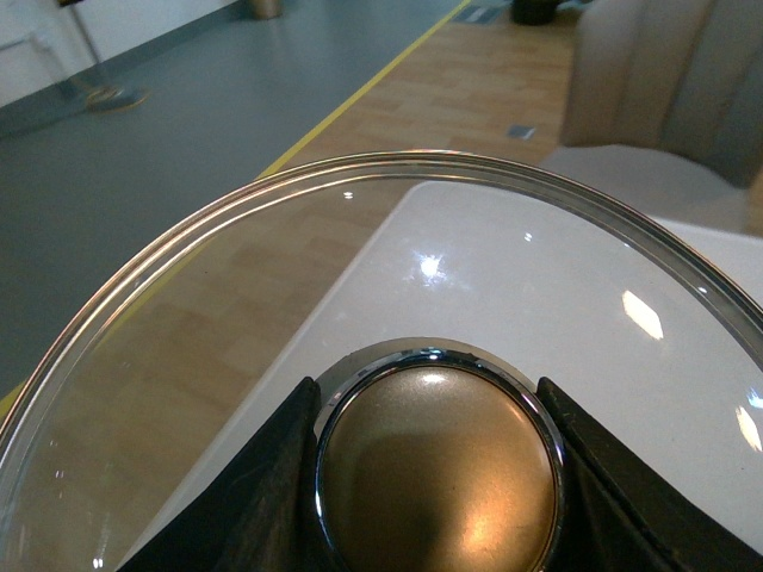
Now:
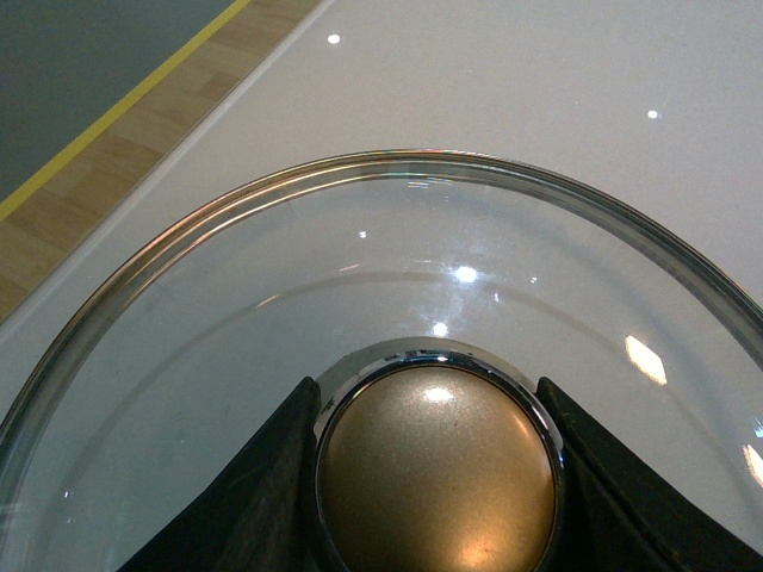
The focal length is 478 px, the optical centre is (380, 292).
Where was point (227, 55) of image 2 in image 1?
hidden
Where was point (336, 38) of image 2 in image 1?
[344, 316]
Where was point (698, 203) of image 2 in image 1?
hidden
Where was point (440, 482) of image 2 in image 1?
moved
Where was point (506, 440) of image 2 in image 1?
moved
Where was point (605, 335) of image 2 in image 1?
hidden
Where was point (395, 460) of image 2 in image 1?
moved
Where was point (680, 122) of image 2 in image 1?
hidden
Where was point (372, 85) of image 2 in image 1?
hidden
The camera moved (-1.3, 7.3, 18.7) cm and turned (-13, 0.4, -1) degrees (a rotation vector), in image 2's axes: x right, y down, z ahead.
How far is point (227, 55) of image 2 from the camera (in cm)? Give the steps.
Match in image 1: hidden, so can't triangulate
Estimated depth: about 146.2 cm
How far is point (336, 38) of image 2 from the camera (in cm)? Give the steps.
Match in image 1: (344, 316)
Lens distortion: small
With the camera's turn undone = (344, 316) rotated by (13, -0.4, 1) degrees = (341, 206)
Disparity in y = 206 - 38 = 168 px
Pixels from centre = 206 - 292 = -86 px
Depth = (focal length * move down - pixels from centre * move ahead) / disparity = (478 * 7.3 - (-86) * 18.7) / 168 = (3489.4 - (-1608.2)) / 168 = 5097.6 / 168 = 30.3 cm
